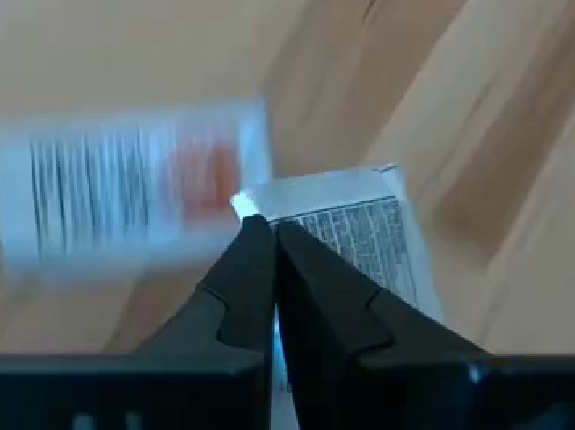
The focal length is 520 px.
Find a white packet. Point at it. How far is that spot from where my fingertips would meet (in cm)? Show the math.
Where the fingertips would meet: pixel (279, 252), depth ~ 11.0 cm
White packet: pixel (118, 184), depth ~ 12.2 cm
Forward = object depth - fingertip depth = 12.2 - 11.0 = 1.2 cm
Right of the fingertips ~ -3.6 cm
Down from the fingertips ~ -1.4 cm
Total distance = sqrt(forward**2 + right**2 + down**2) = sqrt(1.2**2 + (-3.6)**2 + (-1.4)**2) = 4.0 cm
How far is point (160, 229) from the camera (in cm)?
12.2
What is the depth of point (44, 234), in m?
0.117
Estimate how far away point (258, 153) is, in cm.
13.2
